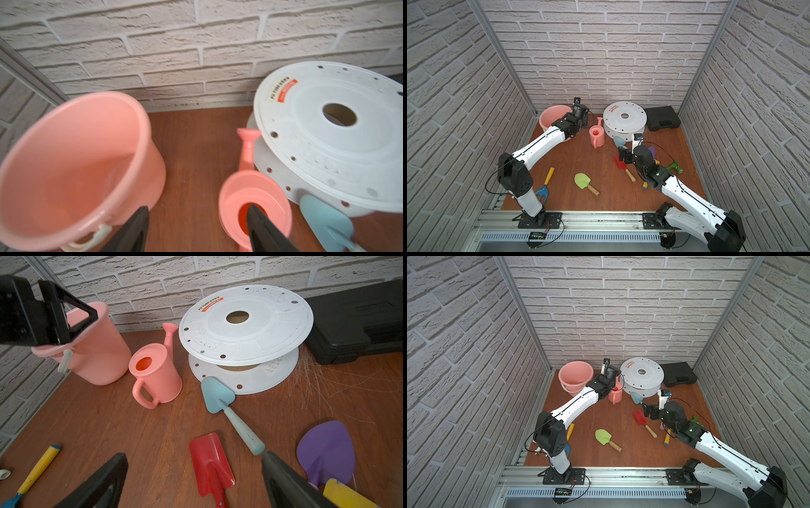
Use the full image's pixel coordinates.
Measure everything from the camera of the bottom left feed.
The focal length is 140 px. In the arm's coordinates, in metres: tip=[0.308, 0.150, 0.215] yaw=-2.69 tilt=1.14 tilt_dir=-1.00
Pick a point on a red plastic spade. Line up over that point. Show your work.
Red plastic spade: pixel (210, 465)
Going straight down, the gripper lands at: (225, 484)
Offset right in the picture ≈ -0.024 m
Offset up in the picture ≈ 0.027 m
Picture right, in the arm's axes = (cos(yaw), sin(yaw)) = (cos(-2.69), sin(-2.69)) = (-0.900, -0.436)
Picture up, in the arm's axes = (-sin(yaw), cos(yaw)) = (0.436, -0.900)
Move = offset right · picture right + offset up · picture up = -0.024 · (-0.900, -0.436) + 0.027 · (0.436, -0.900) = (0.033, -0.014) m
New position = tip + move = (0.308, 0.150) + (0.033, -0.014) = (0.341, 0.136) m
Length of the move = √(0.033² + (-0.014)²) = 0.036 m
Lined up already (within 0.02 m)? 0.036 ≥ 0.02, so no
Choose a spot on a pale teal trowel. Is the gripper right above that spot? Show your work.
Pale teal trowel: pixel (217, 395)
Going straight down, the gripper lands at: (225, 484)
Offset right in the picture ≈ 0.002 m
Offset up in the picture ≈ 0.165 m
Picture right, in the arm's axes = (cos(yaw), sin(yaw)) = (cos(-2.69), sin(-2.69)) = (-0.900, -0.436)
Picture up, in the arm's axes = (-sin(yaw), cos(yaw)) = (0.436, -0.900)
Move = offset right · picture right + offset up · picture up = 0.002 · (-0.900, -0.436) + 0.165 · (0.436, -0.900) = (0.070, -0.149) m
New position = tip + move = (0.308, 0.150) + (0.070, -0.149) = (0.378, 0.001) m
Length of the move = √(0.070² + (-0.149)²) = 0.165 m
Lined up (within 0.02 m)? 0.165 ≥ 0.02, so no
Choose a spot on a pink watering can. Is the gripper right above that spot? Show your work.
Pink watering can: pixel (157, 374)
Going straight down, the gripper lands at: (225, 484)
Offset right in the picture ≈ -0.115 m
Offset up in the picture ≈ 0.179 m
Picture right, in the arm's axes = (cos(yaw), sin(yaw)) = (cos(-2.69), sin(-2.69)) = (-0.900, -0.436)
Picture up, in the arm's axes = (-sin(yaw), cos(yaw)) = (0.436, -0.900)
Move = offset right · picture right + offset up · picture up = -0.115 · (-0.900, -0.436) + 0.179 · (0.436, -0.900) = (0.182, -0.111) m
New position = tip + move = (0.308, 0.150) + (0.182, -0.111) = (0.490, 0.039) m
Length of the move = √(0.182² + (-0.111)²) = 0.213 m
Lined up (within 0.02 m)? 0.213 ≥ 0.02, so no
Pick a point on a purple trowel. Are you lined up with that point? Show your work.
Purple trowel: pixel (326, 448)
Going straight down, the gripper lands at: (225, 484)
Offset right in the picture ≈ 0.178 m
Offset up in the picture ≈ 0.045 m
Picture right, in the arm's axes = (cos(yaw), sin(yaw)) = (cos(-2.69), sin(-2.69)) = (-0.900, -0.436)
Picture up, in the arm's axes = (-sin(yaw), cos(yaw)) = (0.436, -0.900)
Move = offset right · picture right + offset up · picture up = 0.178 · (-0.900, -0.436) + 0.045 · (0.436, -0.900) = (-0.141, -0.118) m
New position = tip + move = (0.308, 0.150) + (-0.141, -0.118) = (0.167, 0.032) m
Length of the move = √((-0.141)² + (-0.118)²) = 0.184 m
Lined up (within 0.02 m)? 0.184 ≥ 0.02, so no
